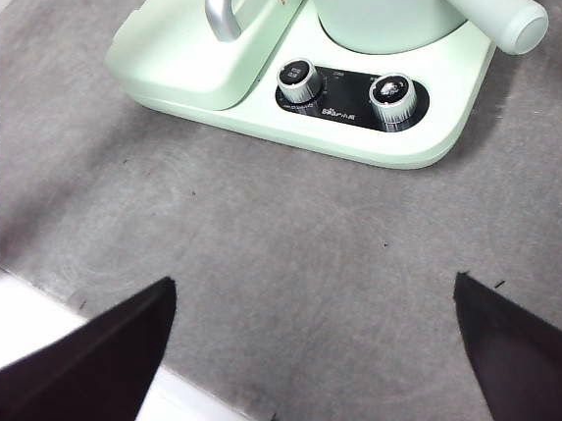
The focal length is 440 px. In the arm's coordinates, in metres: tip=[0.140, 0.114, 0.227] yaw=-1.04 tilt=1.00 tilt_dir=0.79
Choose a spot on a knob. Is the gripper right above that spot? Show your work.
Knob: at (299, 79)
Where the gripper would land: (436, 397)
Offset right in the picture ≈ -0.064 m
Offset up in the picture ≈ 0.227 m
Picture right, in the arm's axes = (cos(yaw), sin(yaw)) = (cos(-1.04), sin(-1.04)) = (0.506, -0.862)
Picture up, in the arm's axes = (-sin(yaw), cos(yaw)) = (0.862, 0.506)
Move = offset right × picture right + offset up × picture up = -0.064 × (0.506, -0.862) + 0.227 × (0.862, 0.506) = (0.163, 0.170) m
Goal = tip + move = (0.140, 0.114) + (0.163, 0.170) = (0.303, 0.284) m
Length of the move = √(0.163² + 0.170²) = 0.236 m
Lined up (within 0.02 m)? 0.236 ≥ 0.02, so no
